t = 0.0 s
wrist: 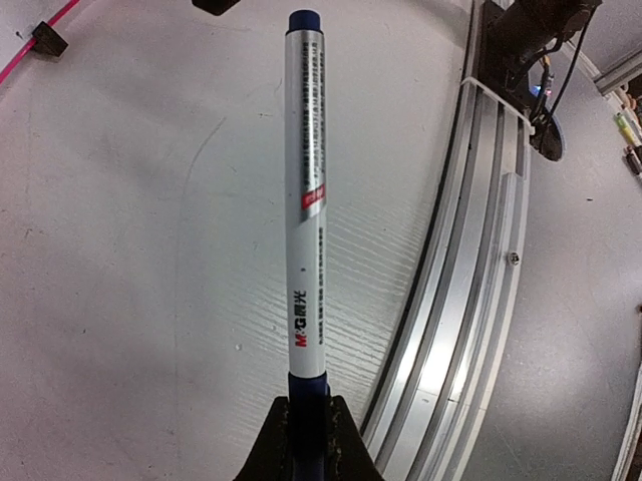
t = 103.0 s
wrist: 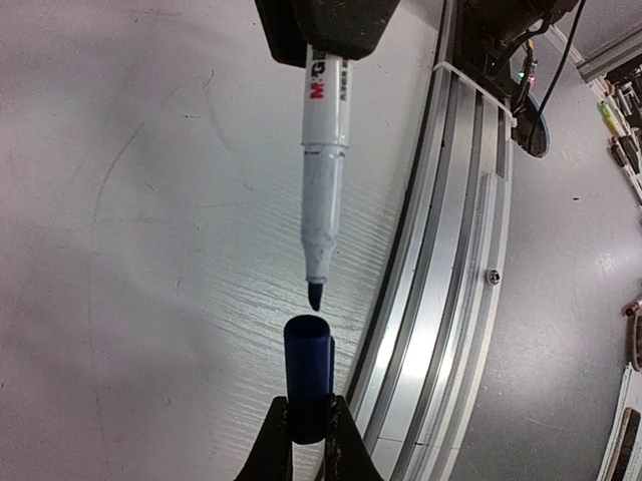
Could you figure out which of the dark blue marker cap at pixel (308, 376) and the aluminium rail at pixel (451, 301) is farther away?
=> The aluminium rail
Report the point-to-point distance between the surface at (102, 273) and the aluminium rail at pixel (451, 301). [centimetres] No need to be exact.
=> 20 cm
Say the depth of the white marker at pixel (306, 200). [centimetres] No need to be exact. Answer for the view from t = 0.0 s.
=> 8 cm
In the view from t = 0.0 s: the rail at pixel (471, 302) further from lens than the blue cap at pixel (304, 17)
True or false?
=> True
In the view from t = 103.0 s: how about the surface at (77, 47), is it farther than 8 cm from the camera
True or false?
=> True
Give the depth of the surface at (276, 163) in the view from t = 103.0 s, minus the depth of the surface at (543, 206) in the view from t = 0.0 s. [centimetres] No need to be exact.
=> -9 cm
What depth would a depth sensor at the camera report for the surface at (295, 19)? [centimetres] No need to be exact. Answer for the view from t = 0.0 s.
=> 8 cm
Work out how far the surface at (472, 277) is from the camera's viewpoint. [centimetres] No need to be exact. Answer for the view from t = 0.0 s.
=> 24 cm
